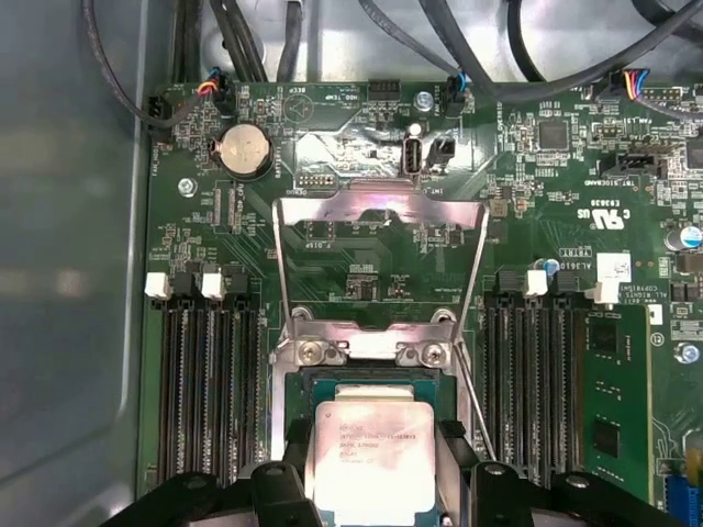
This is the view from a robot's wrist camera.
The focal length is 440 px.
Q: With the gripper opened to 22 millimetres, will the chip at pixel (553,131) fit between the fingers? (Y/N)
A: Y
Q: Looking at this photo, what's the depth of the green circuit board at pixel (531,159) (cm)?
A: 17.2 centimetres
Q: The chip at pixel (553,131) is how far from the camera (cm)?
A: 17.3 centimetres
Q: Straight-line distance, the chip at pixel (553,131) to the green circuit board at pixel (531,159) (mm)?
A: 15 millimetres
